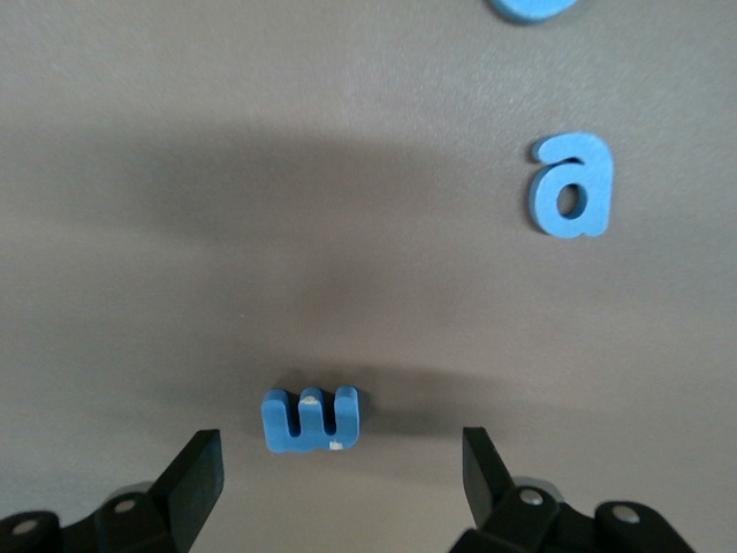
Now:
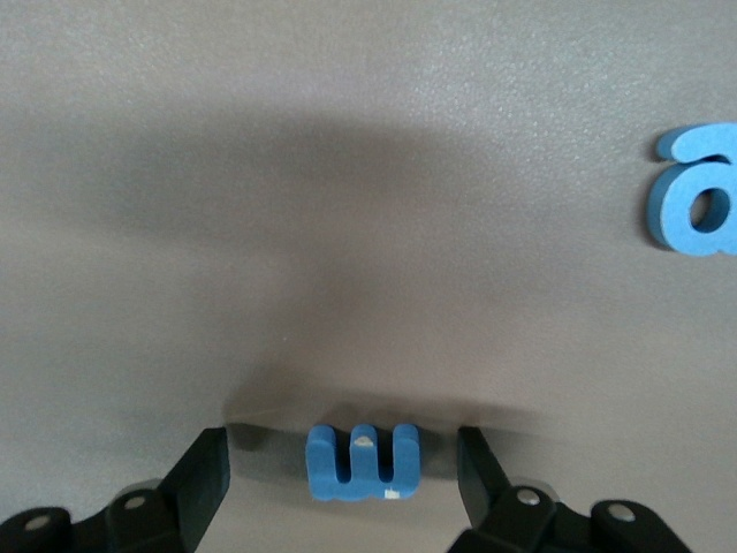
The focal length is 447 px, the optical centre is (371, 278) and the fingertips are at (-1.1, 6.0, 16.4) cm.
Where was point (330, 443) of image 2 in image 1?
[283, 403]
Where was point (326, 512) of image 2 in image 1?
[282, 462]
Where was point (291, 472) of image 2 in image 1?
[252, 429]
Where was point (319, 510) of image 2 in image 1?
[276, 461]
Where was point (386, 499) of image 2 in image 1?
[331, 450]
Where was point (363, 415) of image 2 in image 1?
[311, 379]
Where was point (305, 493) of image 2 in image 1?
[263, 447]
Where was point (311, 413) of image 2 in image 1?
[267, 377]
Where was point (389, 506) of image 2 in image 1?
[335, 455]
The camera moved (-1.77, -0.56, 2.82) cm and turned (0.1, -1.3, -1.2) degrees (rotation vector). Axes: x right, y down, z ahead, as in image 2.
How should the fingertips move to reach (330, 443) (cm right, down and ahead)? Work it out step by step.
Match in image 1: (283, 403)
Lens distortion: small
Without the rotation = (283, 403) rotated by (-0.1, 1.3, 1.2) degrees = (291, 402)
Disparity in y = 402 - 443 = -41 px
Pixels from centre = 402 - 278 = 124 px
Depth = (focal length * move down - pixels from centre * move ahead) / disparity = (447 * (-0.56) - 124 * 2.82) / (-41) = (-250.32 - 349.68) / (-41) = -600 / (-41) = 14.6 cm
Right of the camera = (x - centre x) * depth / focal length = (330 - 371) * 14.6 / 447 = -1.3 cm
Down from the camera = (y - centre y) * depth / focal length = (443 - 278) * 14.6 / 447 = 5.4 cm
From the fingertips = (right, down, depth) - fingertips = (-1.3, 5.4, 14.6) - (-1.1, 6.0, 16.4) = (-0.2, -0.6, -1.8) cm
Would the fingertips close on that exact spot? yes
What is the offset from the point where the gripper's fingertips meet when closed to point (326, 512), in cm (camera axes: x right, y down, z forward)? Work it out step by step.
Match in image 1: (282, 462)
Lens distortion: small
Without the rotation = (282, 462) rotated by (-0.1, 1.3, 1.2) degrees = (289, 460)
Disparity in y = 460 - 512 = -52 px
Pixels from centre = 460 - 278 = 182 px
Depth = (focal length * move down - pixels from centre * move ahead) / disparity = (447 * (-0.56) - 182 * 2.82) / (-52) = (-250.32 - 513.24) / (-52) = -763.56 / (-52) = 14.7 cm
Right of the camera = (x - centre x) * depth / focal length = (326 - 371) * 14.7 / 447 = -1.5 cm
Down from the camera = (y - centre y) * depth / focal length = (512 - 278) * 14.7 / 447 = 7.7 cm
From the fingertips = (right, down, depth) - fingertips = (-1.5, 7.7, 14.7) - (-1.1, 6.0, 16.4) = (-0.4, 1.7, -1.7) cm
Would the fingertips close on that exact spot? maybe
